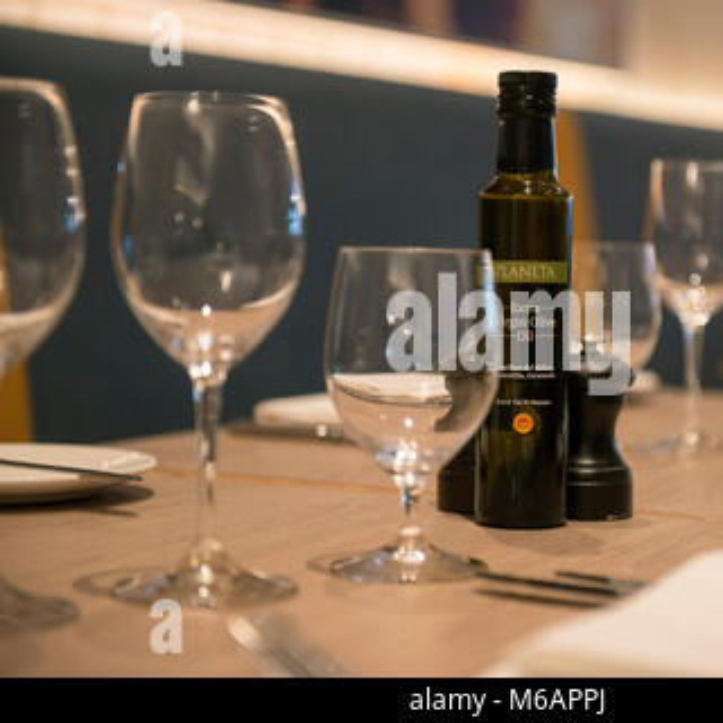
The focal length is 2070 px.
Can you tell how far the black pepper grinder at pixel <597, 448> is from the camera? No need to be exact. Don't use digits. one thousand one hundred twenty-seven millimetres
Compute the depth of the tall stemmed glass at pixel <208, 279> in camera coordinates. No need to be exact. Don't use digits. eight hundred ninety-nine millimetres
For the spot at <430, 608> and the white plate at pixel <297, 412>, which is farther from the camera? the white plate at pixel <297, 412>
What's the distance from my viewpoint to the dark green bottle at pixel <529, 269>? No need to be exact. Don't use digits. one thousand fifty-six millimetres
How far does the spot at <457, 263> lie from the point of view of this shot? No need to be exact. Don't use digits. nine hundred forty-one millimetres
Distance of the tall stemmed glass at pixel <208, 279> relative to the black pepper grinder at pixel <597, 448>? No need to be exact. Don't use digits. three hundred one millimetres
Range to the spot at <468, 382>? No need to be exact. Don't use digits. nine hundred forty millimetres
